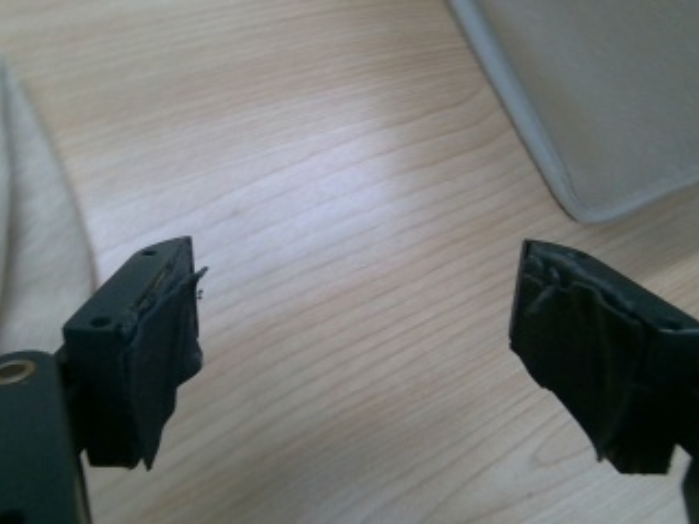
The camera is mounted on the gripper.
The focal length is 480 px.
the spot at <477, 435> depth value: 16.1 cm
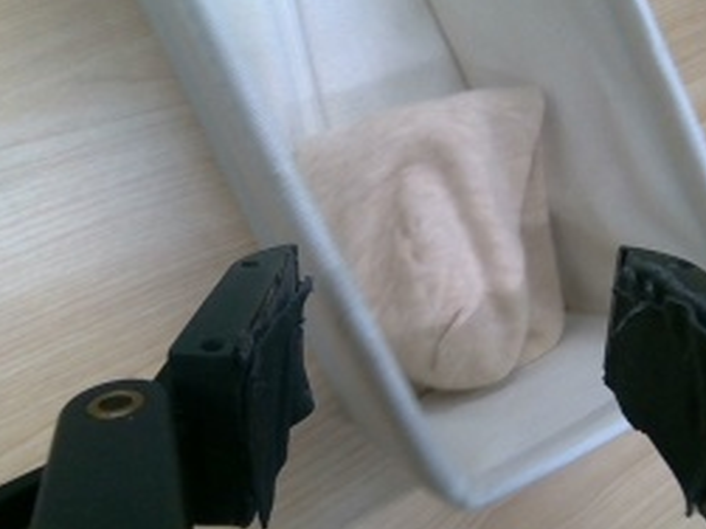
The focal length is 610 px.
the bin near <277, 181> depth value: 13.0 cm
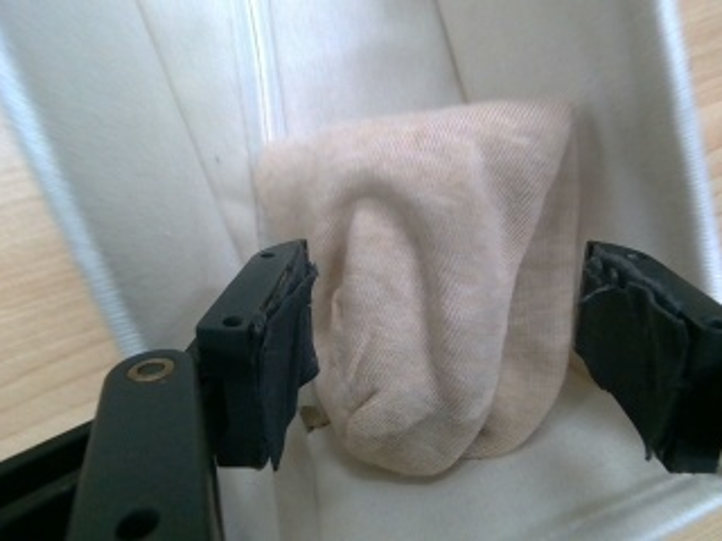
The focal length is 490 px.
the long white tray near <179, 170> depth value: 14.0 cm
